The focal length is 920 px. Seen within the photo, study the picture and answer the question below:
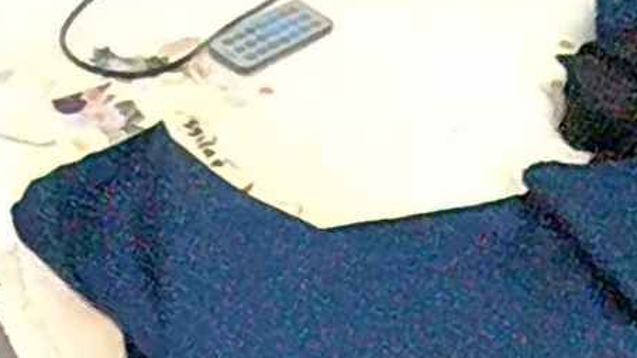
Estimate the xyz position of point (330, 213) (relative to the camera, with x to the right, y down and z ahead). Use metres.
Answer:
(0.007, 0.021, 0.545)

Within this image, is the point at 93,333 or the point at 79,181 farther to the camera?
the point at 79,181

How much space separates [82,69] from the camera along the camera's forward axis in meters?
0.598

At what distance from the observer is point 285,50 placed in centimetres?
62.1

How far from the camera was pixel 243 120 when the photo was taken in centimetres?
57.7

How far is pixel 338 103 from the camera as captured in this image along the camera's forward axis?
61.4 cm

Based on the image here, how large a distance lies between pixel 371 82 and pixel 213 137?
0.128 meters

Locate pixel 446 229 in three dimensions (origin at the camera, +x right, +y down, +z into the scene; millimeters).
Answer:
(68, 27, 495)

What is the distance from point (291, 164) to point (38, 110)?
15.7 cm

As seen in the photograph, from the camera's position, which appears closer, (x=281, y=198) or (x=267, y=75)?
(x=281, y=198)

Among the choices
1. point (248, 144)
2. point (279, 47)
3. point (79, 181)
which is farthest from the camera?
point (279, 47)

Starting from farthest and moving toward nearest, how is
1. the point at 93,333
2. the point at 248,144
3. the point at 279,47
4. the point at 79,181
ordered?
the point at 279,47 → the point at 248,144 → the point at 79,181 → the point at 93,333

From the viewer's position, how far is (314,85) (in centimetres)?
61.5

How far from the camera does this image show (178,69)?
0.601 metres

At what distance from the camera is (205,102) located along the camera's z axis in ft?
1.902

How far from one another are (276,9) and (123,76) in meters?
0.119

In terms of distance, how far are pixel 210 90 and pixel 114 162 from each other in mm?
100

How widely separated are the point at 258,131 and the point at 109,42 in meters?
0.126

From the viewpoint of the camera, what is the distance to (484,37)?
67.8 centimetres

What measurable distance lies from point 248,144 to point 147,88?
81 millimetres

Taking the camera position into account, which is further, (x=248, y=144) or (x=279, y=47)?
(x=279, y=47)

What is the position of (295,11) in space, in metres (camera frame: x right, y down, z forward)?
(-0.016, -0.114, 0.644)

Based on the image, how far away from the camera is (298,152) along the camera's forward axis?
0.572 m
